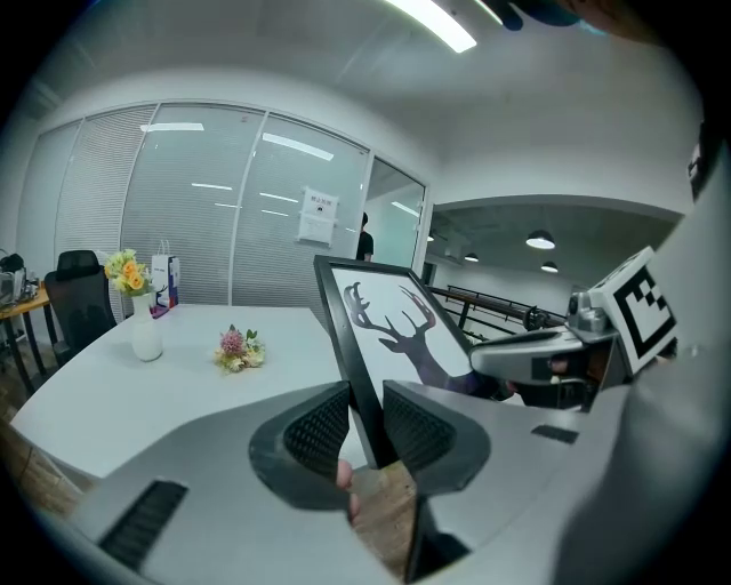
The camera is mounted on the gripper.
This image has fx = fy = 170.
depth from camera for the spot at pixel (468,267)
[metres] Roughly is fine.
5.73 metres.

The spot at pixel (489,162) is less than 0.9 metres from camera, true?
No.

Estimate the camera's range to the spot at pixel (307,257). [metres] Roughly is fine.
1.61 metres.

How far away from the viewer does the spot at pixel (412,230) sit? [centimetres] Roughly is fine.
235 centimetres.

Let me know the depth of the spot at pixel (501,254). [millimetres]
4692 millimetres.

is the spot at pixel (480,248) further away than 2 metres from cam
Yes.

